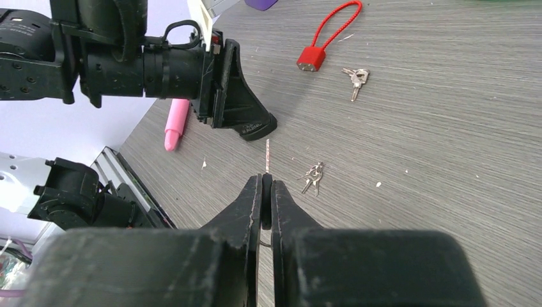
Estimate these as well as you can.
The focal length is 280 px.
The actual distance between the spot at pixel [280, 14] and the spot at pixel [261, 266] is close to 47.2 centimeters.
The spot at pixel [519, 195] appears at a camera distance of 21.4 centimeters.
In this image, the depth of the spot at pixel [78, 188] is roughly 38.5 centimeters.
